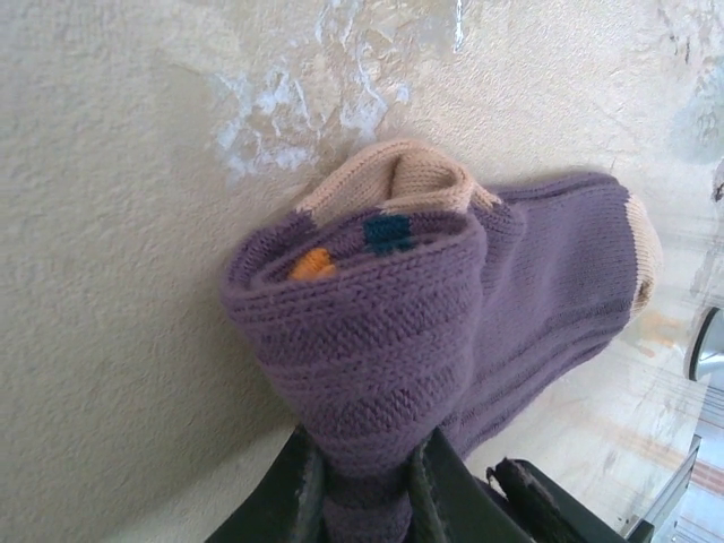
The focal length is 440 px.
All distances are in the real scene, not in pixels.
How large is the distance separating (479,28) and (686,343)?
388 mm

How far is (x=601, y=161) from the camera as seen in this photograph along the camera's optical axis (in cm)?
18.1

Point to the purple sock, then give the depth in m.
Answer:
(498, 283), 0.128 m

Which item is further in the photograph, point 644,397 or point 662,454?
point 662,454

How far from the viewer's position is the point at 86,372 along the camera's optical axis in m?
0.07

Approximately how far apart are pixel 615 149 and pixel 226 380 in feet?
0.61

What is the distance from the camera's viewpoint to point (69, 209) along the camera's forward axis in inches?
2.57

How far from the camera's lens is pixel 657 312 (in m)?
0.29

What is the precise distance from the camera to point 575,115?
0.16 m

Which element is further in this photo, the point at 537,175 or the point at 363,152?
the point at 537,175

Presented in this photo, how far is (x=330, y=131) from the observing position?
92 mm

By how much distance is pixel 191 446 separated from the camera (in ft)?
0.29

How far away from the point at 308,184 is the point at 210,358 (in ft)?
0.13

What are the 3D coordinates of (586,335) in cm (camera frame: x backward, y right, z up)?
(-17.6, 9.2, -2.7)

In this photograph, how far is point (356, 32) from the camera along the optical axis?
91 mm

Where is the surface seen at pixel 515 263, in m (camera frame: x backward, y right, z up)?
(-0.135, 0.048, 0.002)

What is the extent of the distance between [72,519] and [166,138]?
0.07m

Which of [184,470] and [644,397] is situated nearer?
[184,470]
